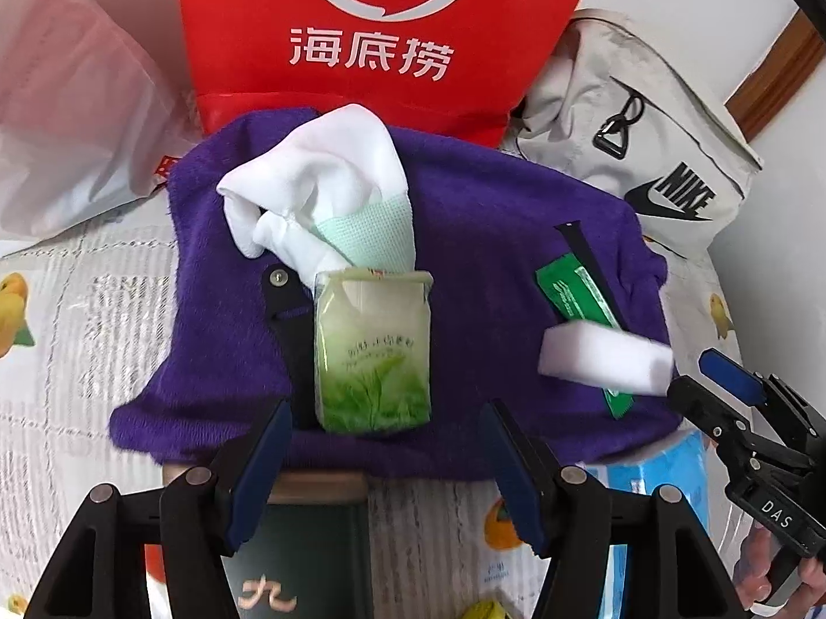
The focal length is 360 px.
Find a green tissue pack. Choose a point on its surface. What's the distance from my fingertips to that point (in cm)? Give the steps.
Where the fingertips would meet: pixel (385, 406), depth ≈ 13.1 cm
Green tissue pack: pixel (372, 352), depth ≈ 15.7 cm
Forward = object depth − fingertip depth = 15.7 − 13.1 = 2.6 cm
Right of the fingertips ≈ -0.6 cm
Down from the fingertips ≈ -1.8 cm
Distance = √(forward² + right² + down²) = √(2.6² + (-0.6)² + (-1.8)²) = 3.2 cm
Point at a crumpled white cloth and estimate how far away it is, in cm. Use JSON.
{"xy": [322, 189], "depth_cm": 16.4}
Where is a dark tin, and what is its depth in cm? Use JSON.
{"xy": [299, 578], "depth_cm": 9.8}
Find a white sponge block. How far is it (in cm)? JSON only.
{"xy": [604, 360], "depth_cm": 16.9}
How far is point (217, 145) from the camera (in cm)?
17.6
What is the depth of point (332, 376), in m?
0.152
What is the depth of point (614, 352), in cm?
16.9
